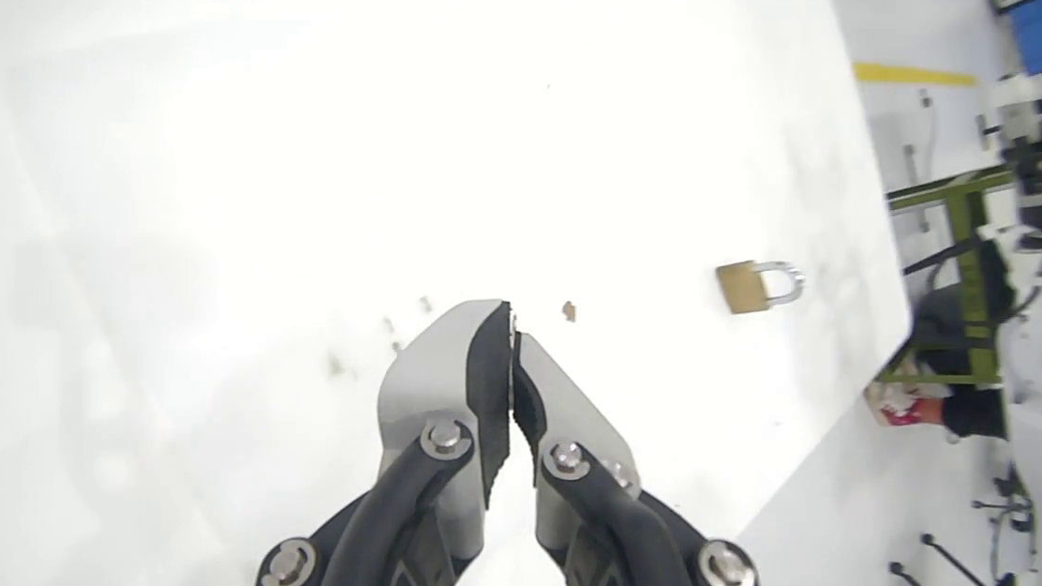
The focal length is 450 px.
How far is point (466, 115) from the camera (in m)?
0.262
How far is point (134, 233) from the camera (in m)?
0.175
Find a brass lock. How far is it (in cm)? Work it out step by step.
Pixel: (740, 281)
Edge pixels: (758, 263), (766, 310)
Apparent size = sqrt((766 - 758)**2 + (310 - 263)**2) = 48 px
Physical size ~ 4.0 cm
Distance from the camera = focal length * physical size / apparent size = 450 * 4.0 / 48 = 37.5 cm
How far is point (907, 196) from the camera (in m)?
1.518
